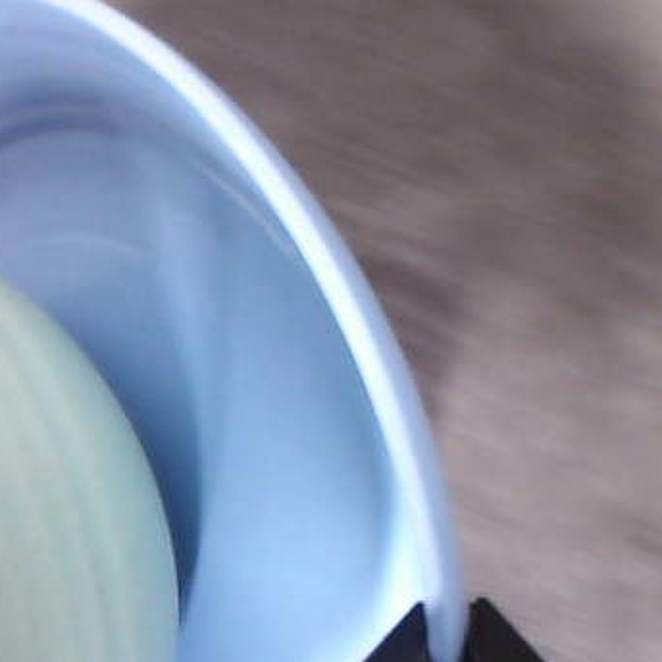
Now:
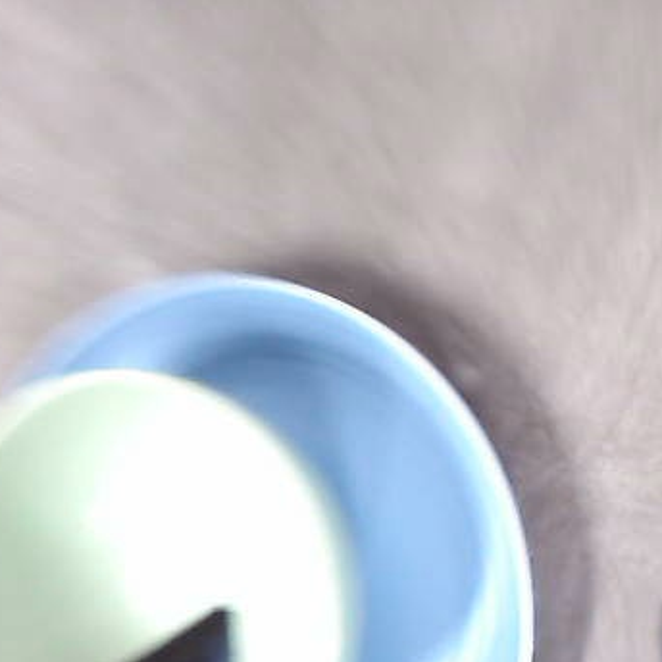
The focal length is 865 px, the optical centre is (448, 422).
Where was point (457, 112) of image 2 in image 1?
out of view
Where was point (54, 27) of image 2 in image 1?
out of view
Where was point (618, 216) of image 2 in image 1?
out of view
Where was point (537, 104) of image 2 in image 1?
out of view
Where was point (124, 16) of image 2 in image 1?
out of view
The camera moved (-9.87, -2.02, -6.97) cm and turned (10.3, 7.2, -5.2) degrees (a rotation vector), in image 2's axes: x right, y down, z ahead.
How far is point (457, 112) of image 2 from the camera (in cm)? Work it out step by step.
In image 1: out of view, so can't triangulate
Depth: about 27.7 cm
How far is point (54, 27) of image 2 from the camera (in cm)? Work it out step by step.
In image 1: out of view, so can't triangulate
Depth: about 33.1 cm
